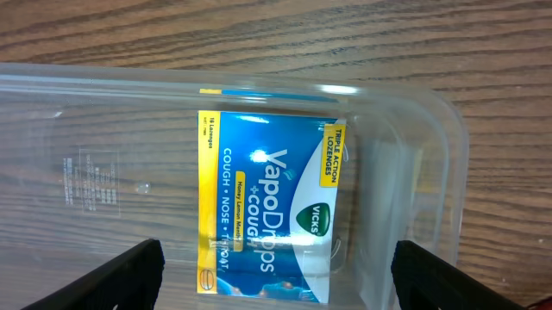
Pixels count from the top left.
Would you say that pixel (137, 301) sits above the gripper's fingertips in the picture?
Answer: no
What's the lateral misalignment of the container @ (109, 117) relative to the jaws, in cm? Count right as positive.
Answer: -12
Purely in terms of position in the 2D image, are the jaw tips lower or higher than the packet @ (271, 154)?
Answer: lower
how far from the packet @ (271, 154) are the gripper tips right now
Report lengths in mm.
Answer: 67
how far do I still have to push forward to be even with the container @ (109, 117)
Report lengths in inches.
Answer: 5
